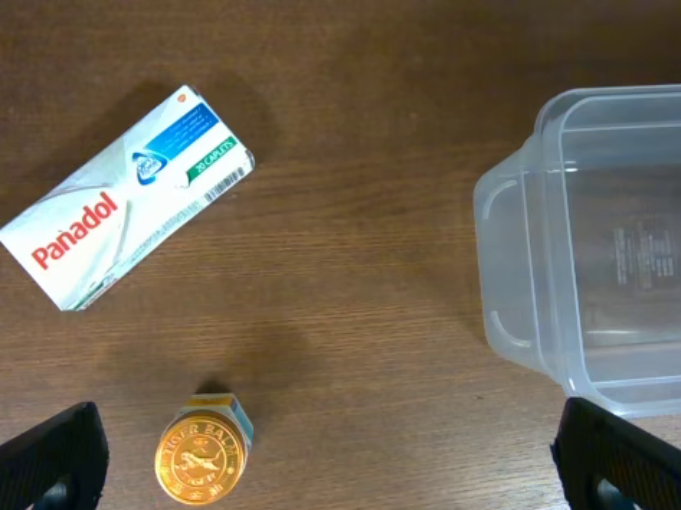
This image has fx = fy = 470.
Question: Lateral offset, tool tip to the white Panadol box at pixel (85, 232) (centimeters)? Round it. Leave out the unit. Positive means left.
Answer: +12

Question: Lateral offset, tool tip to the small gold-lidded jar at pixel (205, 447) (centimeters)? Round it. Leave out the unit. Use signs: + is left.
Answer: +6

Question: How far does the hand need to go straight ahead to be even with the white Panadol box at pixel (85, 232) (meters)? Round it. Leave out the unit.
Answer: 0.14

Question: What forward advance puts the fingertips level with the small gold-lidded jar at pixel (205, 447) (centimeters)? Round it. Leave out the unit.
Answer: 8

